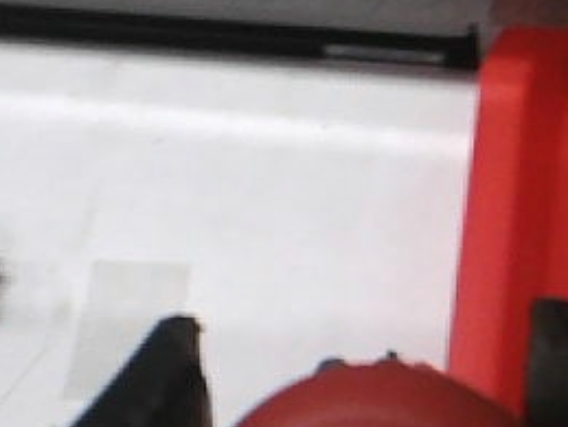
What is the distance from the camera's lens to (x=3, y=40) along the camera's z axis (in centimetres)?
36.8

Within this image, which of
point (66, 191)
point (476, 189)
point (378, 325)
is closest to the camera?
point (476, 189)

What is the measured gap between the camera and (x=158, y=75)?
1.158 ft

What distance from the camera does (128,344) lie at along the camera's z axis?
1.064 feet

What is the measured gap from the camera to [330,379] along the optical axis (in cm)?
9.7

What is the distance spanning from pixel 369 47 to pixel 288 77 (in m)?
0.028

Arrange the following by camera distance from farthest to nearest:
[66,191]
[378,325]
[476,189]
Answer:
1. [66,191]
2. [378,325]
3. [476,189]

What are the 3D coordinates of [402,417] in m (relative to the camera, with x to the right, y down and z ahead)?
(0.010, 0.017, 0.092)

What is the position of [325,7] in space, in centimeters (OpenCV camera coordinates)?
(1.1, -5.6, 28.9)

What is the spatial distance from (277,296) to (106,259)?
54 mm

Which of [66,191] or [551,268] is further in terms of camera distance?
[66,191]

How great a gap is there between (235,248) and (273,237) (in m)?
0.012

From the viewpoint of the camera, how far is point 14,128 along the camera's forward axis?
355mm

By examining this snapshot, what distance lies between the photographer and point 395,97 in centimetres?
33.6

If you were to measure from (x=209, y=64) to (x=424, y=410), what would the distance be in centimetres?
27.0

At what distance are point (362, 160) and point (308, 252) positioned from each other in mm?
33

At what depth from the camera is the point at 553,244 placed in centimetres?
30.9

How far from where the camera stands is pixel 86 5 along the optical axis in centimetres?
34.9

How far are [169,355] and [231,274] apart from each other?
221mm

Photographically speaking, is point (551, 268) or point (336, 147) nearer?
point (551, 268)

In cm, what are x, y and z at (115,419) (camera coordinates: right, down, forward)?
(-1.4, 1.7, 9.4)

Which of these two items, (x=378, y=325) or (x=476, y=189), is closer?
(x=476, y=189)

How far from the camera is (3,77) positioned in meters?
0.362
